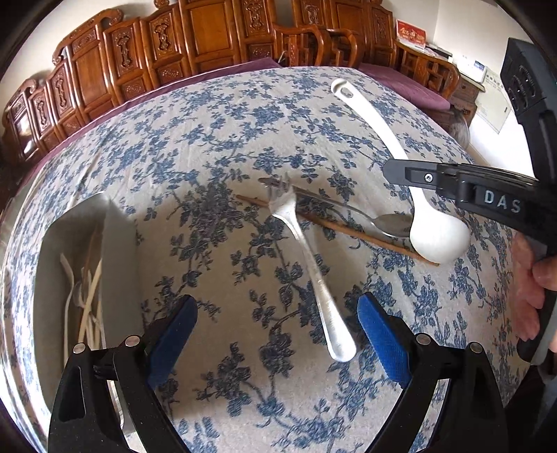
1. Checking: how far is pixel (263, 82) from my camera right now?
Depth: 38.2 centimetres.
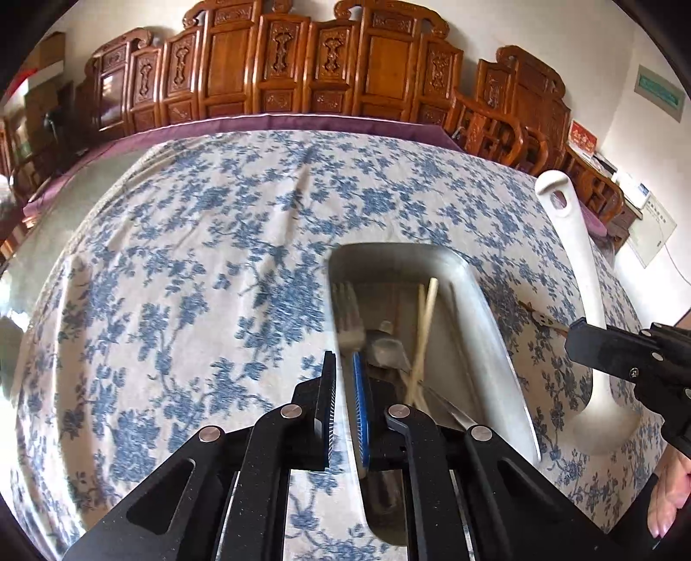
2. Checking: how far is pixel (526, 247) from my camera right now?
Depth: 34.1 centimetres.
